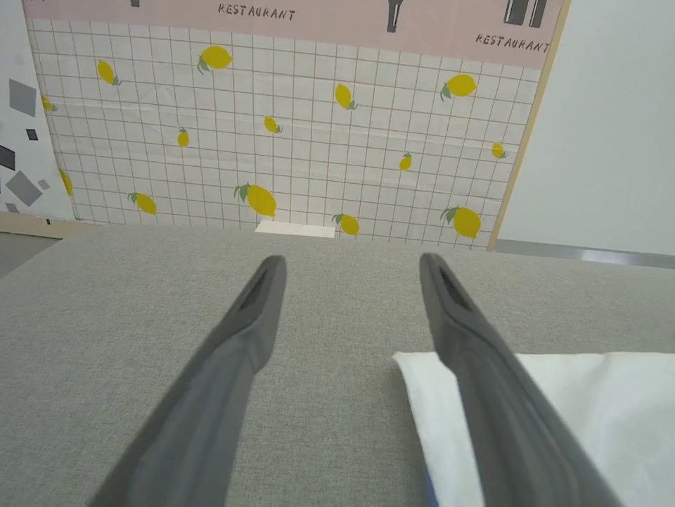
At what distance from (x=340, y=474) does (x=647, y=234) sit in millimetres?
1463

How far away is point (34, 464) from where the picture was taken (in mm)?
200

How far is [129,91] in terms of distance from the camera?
2.790 feet

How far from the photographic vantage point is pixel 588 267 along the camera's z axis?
18.42 inches

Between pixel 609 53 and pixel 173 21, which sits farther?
pixel 609 53

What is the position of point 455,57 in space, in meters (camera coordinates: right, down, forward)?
(0.281, -0.465, 0.783)

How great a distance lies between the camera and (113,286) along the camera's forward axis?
1.146ft

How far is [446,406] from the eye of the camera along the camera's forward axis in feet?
0.78

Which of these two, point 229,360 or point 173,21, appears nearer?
point 229,360

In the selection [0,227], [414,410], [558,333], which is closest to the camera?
[414,410]

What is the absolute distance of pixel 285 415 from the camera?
0.24 m

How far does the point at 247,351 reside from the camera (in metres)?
0.08

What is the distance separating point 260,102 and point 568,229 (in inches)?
42.77

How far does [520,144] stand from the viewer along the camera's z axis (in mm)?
874

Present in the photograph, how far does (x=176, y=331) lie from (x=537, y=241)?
123.3cm

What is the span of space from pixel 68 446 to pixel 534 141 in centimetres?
121.1

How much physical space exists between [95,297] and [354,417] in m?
0.28

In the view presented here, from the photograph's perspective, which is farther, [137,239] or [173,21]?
[173,21]

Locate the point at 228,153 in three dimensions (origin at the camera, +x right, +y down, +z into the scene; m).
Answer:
(-0.297, -0.273, 0.924)

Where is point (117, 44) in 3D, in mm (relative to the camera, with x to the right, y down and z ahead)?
(-533, -506, 795)

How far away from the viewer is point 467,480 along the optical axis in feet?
0.65

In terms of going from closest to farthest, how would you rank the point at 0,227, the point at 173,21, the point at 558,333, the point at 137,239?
the point at 558,333, the point at 137,239, the point at 173,21, the point at 0,227

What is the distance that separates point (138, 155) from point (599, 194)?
1431 mm
